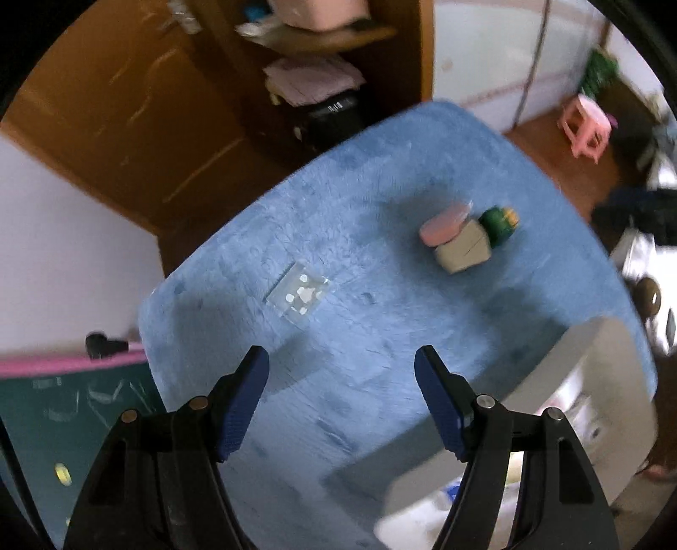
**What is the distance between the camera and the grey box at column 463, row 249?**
0.240 metres.

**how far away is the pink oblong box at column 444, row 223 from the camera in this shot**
0.242 metres.

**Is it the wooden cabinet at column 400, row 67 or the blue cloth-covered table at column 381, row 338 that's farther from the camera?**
The wooden cabinet.

